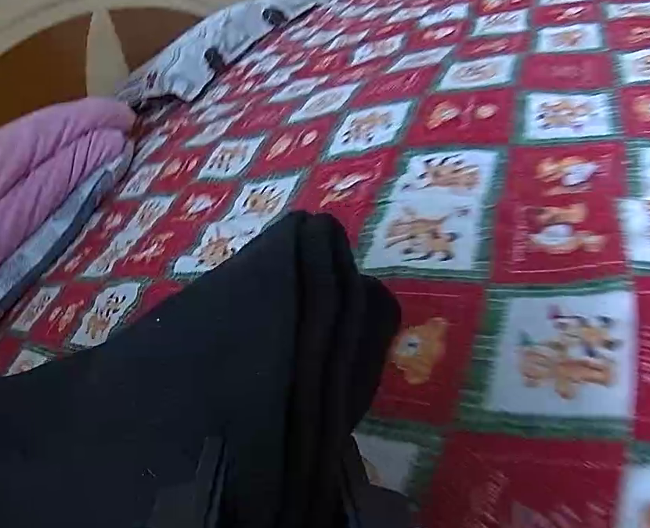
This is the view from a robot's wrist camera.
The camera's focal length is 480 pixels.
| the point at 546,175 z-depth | 31.8 cm |
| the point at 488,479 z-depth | 18.2 cm |
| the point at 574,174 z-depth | 30.7 cm |
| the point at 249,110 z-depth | 68.3 cm |
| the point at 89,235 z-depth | 65.3 cm |
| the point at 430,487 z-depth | 18.9 cm |
